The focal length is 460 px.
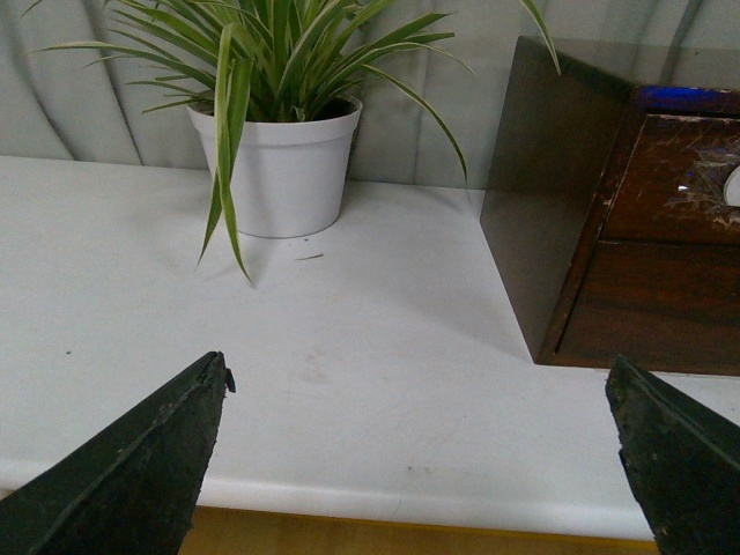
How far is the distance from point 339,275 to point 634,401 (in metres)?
0.382

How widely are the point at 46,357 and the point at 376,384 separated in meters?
0.250

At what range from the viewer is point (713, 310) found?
32.1 cm

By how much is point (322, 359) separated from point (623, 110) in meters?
0.258

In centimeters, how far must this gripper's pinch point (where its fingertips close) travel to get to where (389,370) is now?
25.5

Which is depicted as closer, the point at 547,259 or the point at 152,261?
the point at 547,259

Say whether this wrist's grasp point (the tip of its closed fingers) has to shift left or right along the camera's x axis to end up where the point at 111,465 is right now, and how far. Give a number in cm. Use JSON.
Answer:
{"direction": "left", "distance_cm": 4.7}

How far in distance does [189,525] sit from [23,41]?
0.721m

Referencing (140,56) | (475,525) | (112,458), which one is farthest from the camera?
(140,56)

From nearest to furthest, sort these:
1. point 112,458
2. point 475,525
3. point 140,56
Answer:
point 112,458
point 475,525
point 140,56

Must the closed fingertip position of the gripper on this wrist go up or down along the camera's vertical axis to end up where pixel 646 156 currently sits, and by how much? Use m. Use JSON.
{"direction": "up", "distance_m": 0.093}

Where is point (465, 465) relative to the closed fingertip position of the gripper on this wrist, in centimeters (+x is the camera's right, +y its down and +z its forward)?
(4.9, 9.4, 18.3)

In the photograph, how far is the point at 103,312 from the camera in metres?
0.393

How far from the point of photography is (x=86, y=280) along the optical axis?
0.431 metres

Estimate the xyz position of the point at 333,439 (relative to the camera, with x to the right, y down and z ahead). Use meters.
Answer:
(-0.023, 0.100, 0.297)

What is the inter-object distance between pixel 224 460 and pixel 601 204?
0.280 m

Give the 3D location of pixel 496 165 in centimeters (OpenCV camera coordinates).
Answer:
(14.2, -13.3, 51.7)

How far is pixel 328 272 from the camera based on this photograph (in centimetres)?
46.4

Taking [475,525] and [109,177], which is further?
[109,177]

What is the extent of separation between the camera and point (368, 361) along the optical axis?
1.180 ft

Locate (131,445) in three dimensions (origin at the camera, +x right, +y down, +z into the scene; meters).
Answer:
(-0.036, 0.024, 0.069)

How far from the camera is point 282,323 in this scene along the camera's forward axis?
0.393m

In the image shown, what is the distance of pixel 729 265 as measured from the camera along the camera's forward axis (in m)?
0.302

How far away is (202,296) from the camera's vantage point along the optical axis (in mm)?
418

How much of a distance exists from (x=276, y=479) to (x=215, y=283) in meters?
0.221

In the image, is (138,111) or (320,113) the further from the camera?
(138,111)

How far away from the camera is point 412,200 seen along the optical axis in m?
0.621
